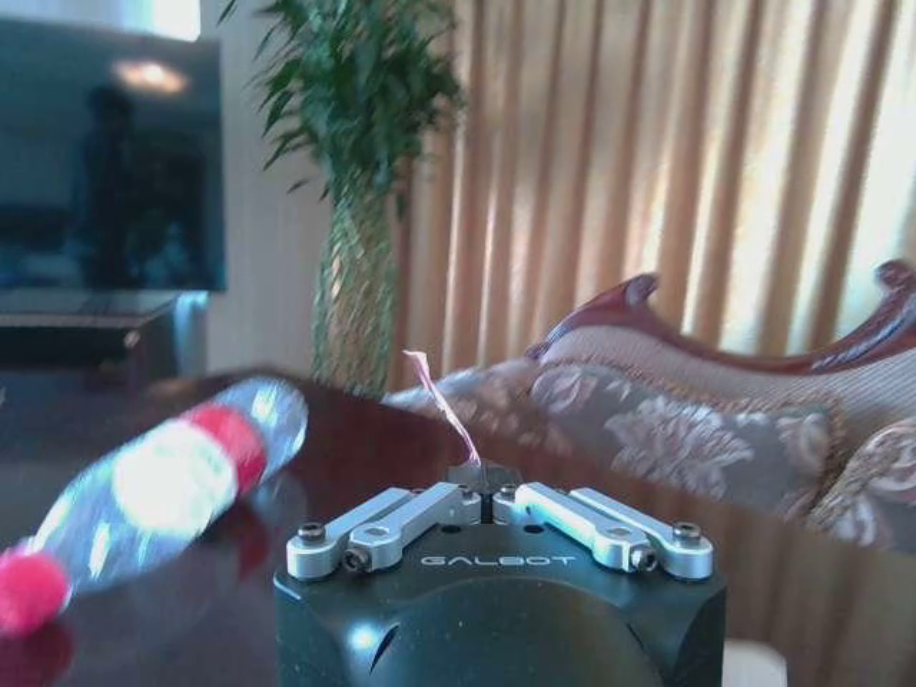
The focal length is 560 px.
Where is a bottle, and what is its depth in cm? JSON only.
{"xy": [129, 514], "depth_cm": 27.8}
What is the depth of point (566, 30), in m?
2.162
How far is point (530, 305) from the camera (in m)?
2.443
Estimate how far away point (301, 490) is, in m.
0.383
